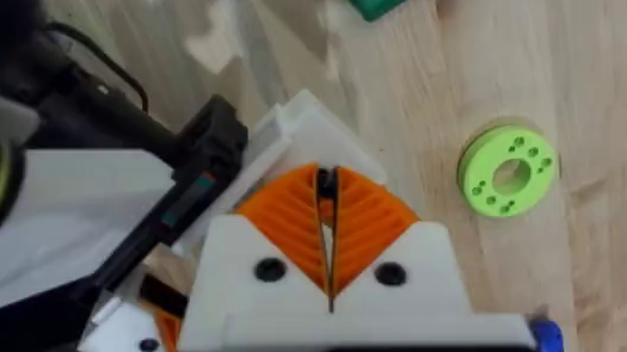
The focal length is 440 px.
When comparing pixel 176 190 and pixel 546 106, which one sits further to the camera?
pixel 546 106

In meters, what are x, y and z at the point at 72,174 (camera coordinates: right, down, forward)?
(-0.073, 0.000, 0.134)

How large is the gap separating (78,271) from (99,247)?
1.3 centimetres

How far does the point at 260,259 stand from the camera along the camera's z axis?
0.464 feet

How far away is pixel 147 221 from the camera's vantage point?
0.580 feet

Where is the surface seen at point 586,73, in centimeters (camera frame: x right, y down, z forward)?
(24.7, -9.3, 38.7)

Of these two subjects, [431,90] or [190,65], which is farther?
[431,90]

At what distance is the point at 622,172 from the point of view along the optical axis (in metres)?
0.44

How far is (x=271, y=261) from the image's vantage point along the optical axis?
0.460 ft

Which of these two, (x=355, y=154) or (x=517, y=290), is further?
(x=517, y=290)

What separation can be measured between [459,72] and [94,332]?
0.33m

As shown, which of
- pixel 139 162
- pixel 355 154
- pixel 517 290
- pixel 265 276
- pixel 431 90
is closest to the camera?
pixel 265 276

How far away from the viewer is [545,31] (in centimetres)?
36.7

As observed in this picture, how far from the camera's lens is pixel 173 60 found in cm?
34.4

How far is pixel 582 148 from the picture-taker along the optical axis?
1.378ft

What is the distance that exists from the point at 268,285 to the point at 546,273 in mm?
448

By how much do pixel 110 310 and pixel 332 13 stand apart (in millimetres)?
258

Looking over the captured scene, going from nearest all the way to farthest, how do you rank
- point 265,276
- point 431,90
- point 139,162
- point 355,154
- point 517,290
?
point 265,276
point 139,162
point 355,154
point 431,90
point 517,290

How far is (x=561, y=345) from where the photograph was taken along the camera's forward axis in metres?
0.48

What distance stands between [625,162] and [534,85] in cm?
14.1

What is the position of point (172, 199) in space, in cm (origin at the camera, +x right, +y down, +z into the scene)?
(-5.6, 0.9, 17.5)

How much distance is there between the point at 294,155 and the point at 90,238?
84 mm

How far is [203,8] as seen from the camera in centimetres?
33.0
